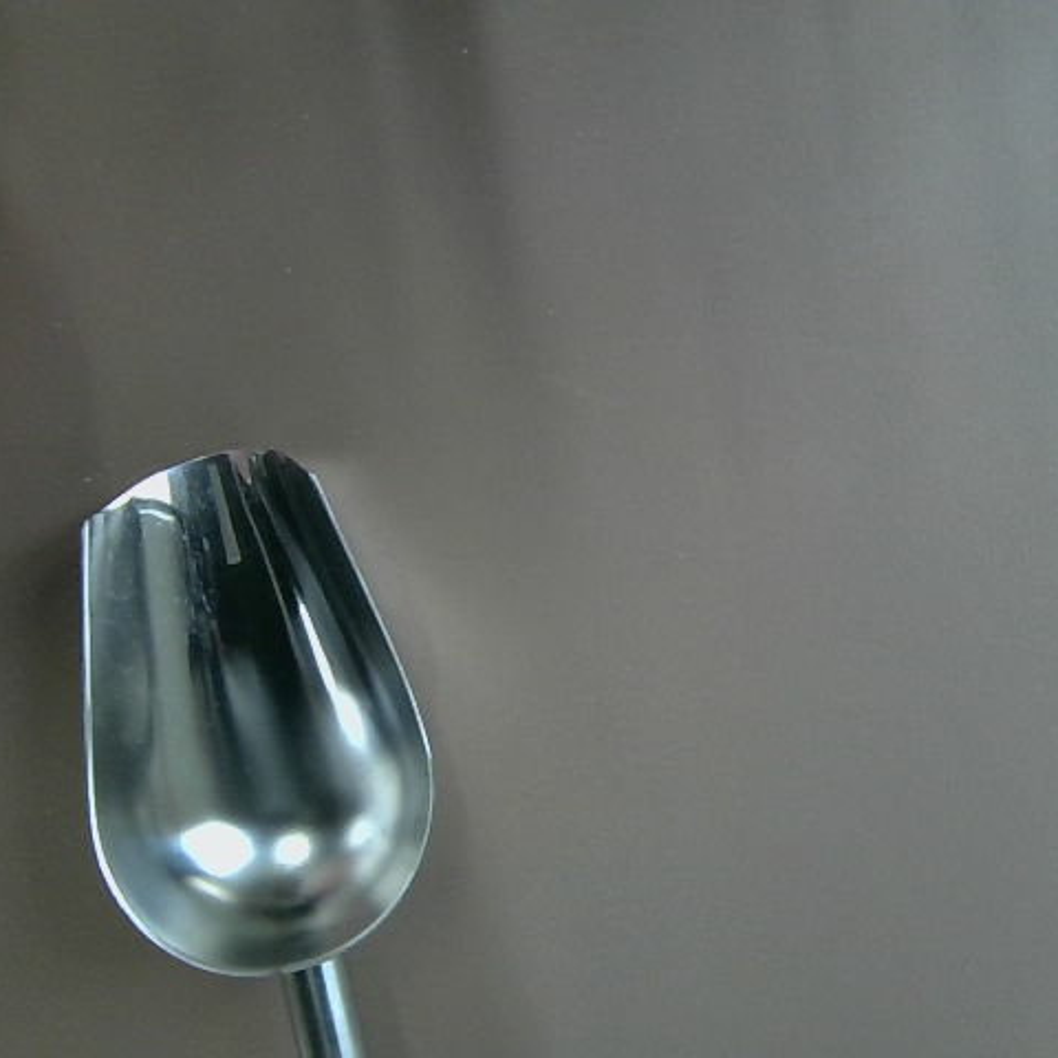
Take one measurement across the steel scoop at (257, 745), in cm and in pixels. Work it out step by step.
True size ≈ 14.7 cm
Edges: (242, 458), (270, 975)
Size in the image = √((270 - 242)² + (975 - 458)²) = 518 px
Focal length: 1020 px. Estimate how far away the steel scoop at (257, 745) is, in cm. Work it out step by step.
Distance from the camera = focal length · true size / size in the image = 1020 · 14.7 / 518 = 28.9 cm
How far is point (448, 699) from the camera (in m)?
0.324
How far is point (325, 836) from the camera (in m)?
0.303
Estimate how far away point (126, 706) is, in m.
0.290
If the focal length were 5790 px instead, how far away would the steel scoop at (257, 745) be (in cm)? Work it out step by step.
Distance from the camera = focal length · true size / size in the image = 5790 · 14.7 / 518 = 164.3 cm
